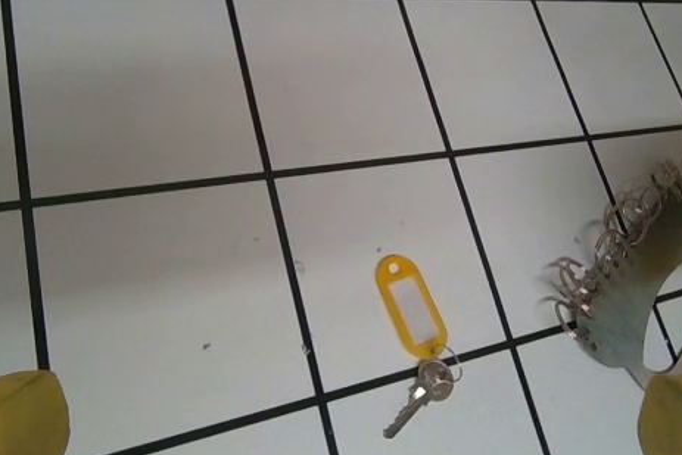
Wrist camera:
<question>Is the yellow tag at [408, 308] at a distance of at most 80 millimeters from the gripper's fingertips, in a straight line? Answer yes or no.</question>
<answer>No.</answer>
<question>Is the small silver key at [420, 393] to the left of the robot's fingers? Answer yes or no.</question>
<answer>No.</answer>
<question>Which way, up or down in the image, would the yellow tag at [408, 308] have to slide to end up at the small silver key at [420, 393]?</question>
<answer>down</answer>
